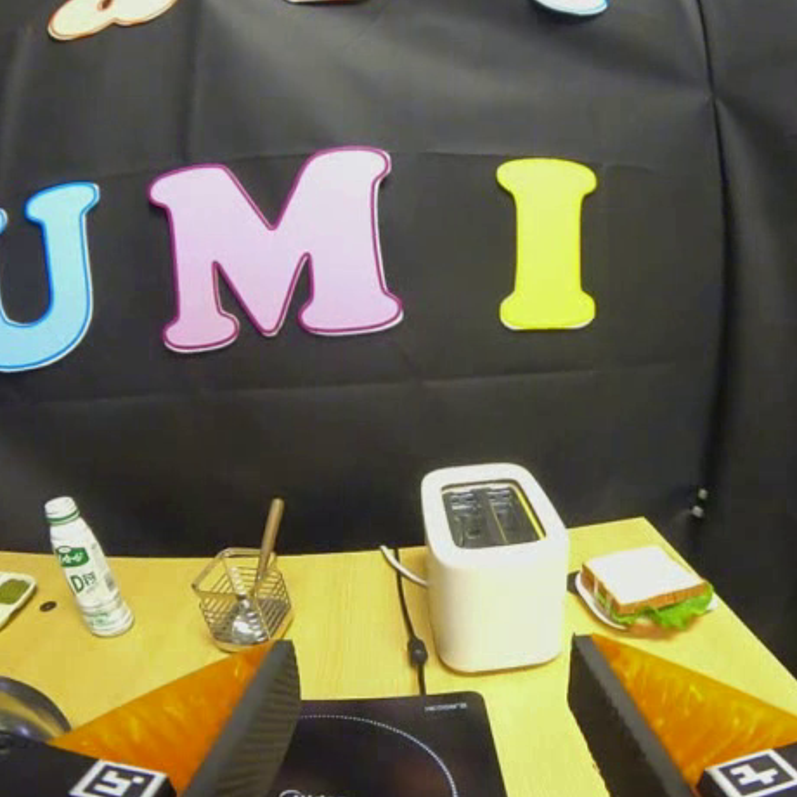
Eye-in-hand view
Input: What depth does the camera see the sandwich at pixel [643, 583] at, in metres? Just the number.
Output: 0.545
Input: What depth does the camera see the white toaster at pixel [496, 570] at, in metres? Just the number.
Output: 0.456
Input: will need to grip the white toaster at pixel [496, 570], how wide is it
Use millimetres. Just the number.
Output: 127
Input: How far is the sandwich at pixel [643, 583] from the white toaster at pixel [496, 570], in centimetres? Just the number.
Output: 20.6
